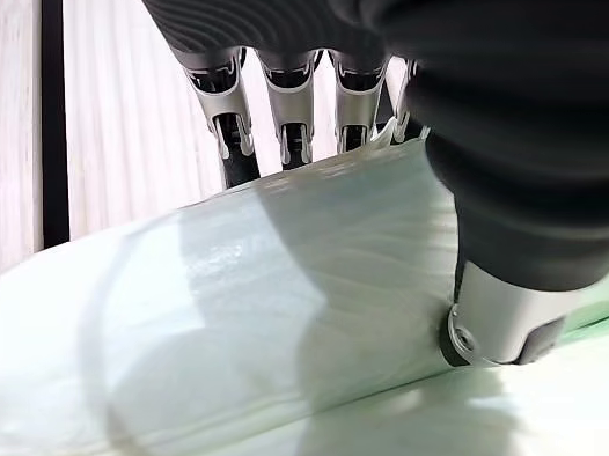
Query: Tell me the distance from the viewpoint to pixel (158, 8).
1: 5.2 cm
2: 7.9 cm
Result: 2
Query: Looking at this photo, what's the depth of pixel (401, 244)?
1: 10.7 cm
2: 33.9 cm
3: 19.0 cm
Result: 1
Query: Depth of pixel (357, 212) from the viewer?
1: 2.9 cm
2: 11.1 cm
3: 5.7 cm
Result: 2
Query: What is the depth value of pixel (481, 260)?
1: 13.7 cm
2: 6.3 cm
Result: 2
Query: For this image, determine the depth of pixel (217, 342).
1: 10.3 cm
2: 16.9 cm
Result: 1
